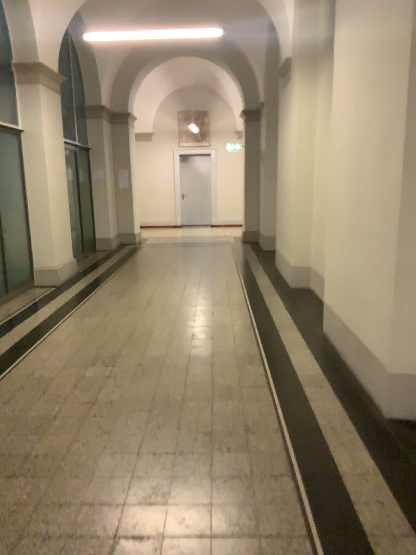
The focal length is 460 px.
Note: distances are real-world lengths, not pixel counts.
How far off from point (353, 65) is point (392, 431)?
256cm

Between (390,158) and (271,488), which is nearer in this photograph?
(271,488)

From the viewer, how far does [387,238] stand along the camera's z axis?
8.97 feet

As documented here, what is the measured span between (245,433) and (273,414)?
0.29m

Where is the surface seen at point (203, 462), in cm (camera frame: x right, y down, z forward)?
(-2, 100, 240)

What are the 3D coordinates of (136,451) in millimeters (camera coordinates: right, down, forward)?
(-386, 982, 2504)

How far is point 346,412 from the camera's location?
9.43ft

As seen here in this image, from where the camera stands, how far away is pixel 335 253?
4.02 m

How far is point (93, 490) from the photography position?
7.19ft

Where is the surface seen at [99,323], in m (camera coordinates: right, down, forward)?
(-1.12, 0.54, 4.78)

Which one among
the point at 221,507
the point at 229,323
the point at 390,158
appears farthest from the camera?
the point at 229,323

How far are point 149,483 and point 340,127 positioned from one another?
306 centimetres

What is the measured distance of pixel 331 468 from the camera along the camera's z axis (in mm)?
2307

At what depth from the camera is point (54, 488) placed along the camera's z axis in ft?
7.26

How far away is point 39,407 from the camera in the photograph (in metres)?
3.01

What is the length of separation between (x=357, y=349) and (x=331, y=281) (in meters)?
0.93

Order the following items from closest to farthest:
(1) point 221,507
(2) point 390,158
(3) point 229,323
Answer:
(1) point 221,507
(2) point 390,158
(3) point 229,323

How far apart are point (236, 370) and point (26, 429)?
1.55 m

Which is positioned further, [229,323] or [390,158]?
[229,323]

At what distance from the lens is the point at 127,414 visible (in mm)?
2904

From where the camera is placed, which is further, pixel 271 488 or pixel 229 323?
pixel 229 323

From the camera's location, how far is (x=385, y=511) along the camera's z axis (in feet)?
6.59

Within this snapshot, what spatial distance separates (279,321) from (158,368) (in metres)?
1.66
